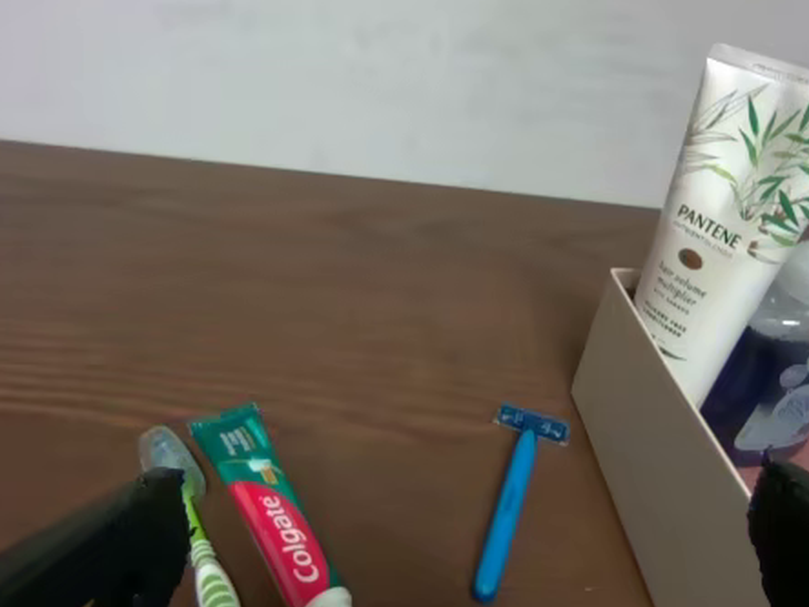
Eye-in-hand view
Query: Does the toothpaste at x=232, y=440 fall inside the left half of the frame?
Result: Yes.
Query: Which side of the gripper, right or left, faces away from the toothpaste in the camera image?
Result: Right.
